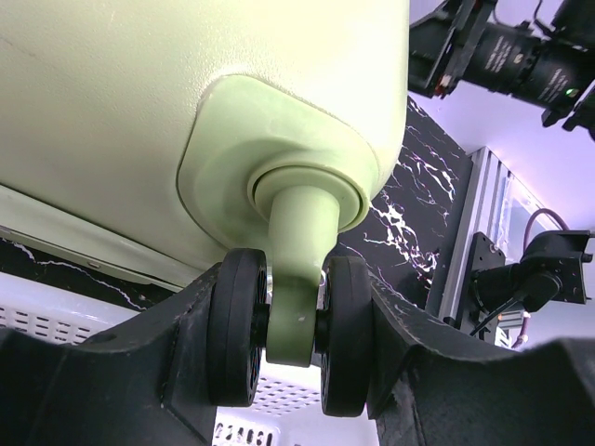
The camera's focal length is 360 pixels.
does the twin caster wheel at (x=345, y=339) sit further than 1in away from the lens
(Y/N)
Y.

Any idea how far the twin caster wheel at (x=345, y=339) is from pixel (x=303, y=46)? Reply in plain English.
My estimate is 3.5in.

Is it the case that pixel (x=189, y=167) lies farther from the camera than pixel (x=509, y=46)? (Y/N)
N.

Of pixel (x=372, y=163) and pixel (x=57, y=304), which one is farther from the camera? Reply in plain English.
Pixel (x=57, y=304) is the more distant one.

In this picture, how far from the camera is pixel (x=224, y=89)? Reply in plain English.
4.5in.

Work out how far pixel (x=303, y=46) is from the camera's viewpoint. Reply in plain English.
Roughly 4.5in.

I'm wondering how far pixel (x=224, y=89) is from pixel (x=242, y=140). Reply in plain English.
It's about 0.7in.

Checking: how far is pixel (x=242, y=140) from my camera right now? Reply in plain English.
4.7in.

